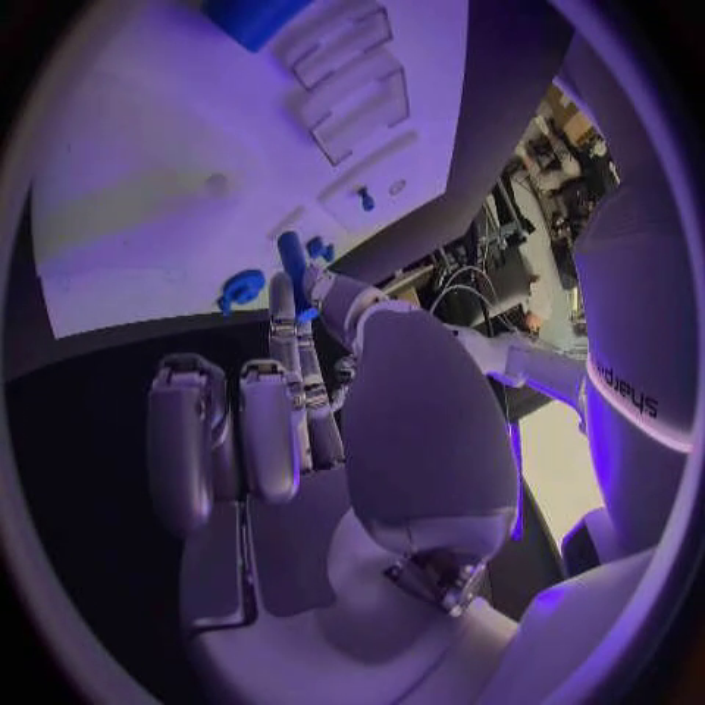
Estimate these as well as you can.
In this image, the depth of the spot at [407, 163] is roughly 0.17 metres.
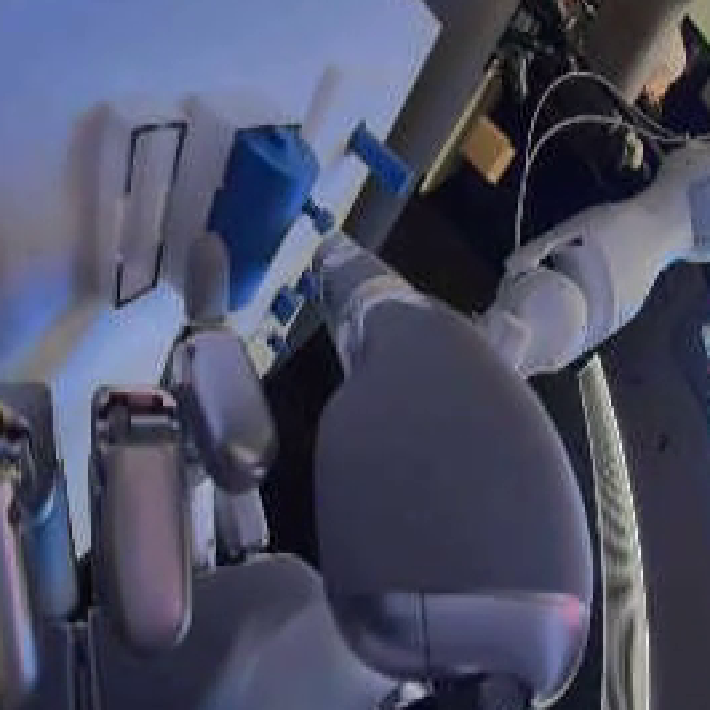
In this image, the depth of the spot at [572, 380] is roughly 2.98 metres.
